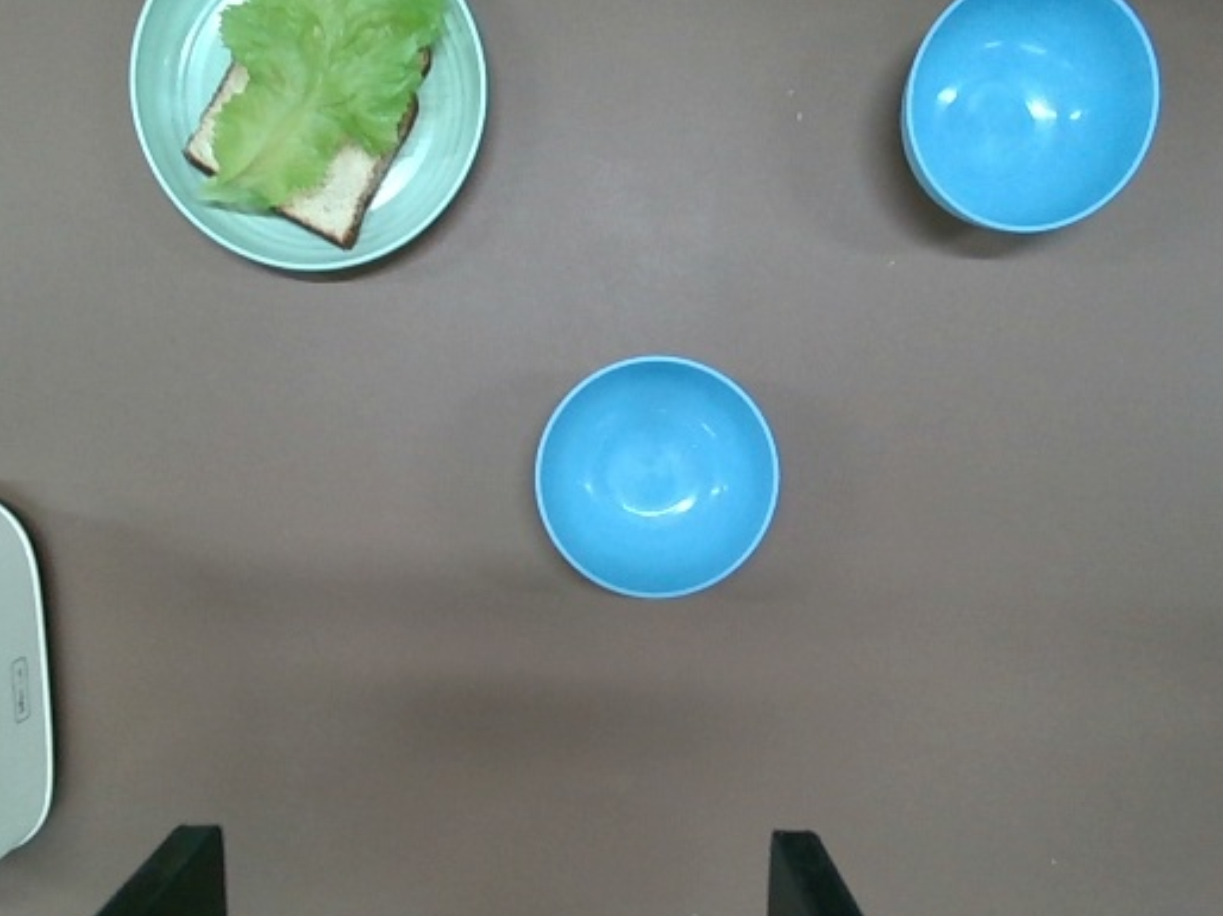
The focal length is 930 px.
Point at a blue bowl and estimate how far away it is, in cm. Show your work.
Location: (1031, 110)
Opposite edges: (914, 60), (1151, 139)
Size in the image = sqrt((1151 - 914)**2 + (139 - 60)**2) = 250 px
True size ~ 13.0 cm
Depth = focal length * true size / size in the image = 930 * 13.0 / 250 = 48.4 cm
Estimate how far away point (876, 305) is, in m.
0.543
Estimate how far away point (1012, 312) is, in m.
0.542
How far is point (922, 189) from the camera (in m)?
0.534
